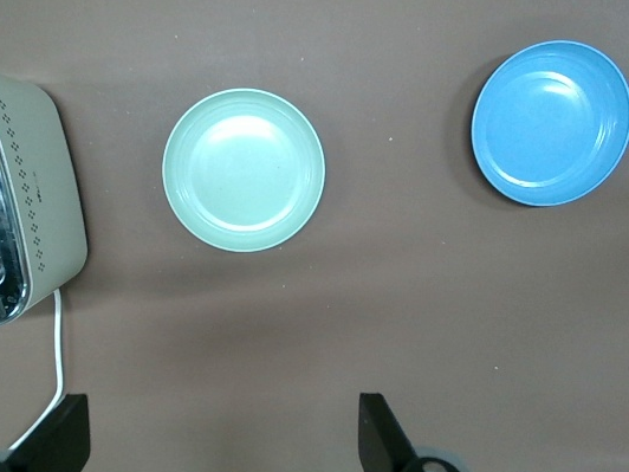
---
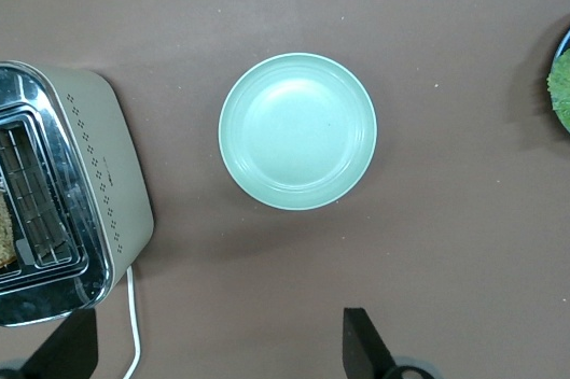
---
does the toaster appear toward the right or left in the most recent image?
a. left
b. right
a
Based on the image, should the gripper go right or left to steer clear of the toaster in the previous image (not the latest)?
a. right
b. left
a
